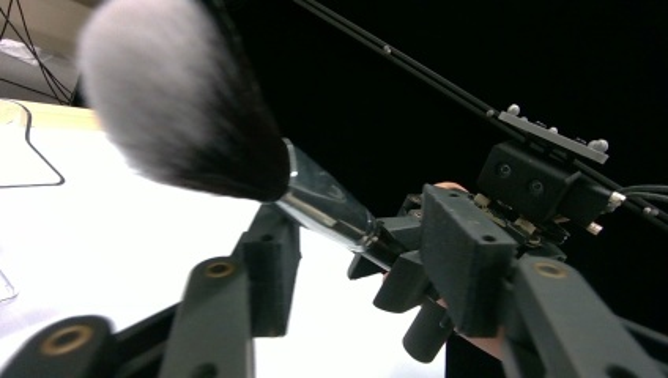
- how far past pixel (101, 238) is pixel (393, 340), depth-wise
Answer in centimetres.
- 10.8 cm
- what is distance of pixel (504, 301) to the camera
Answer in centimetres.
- 7.2 cm
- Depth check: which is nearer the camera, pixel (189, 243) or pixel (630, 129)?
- pixel (189, 243)
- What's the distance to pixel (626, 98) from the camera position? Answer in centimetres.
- 68.0 cm
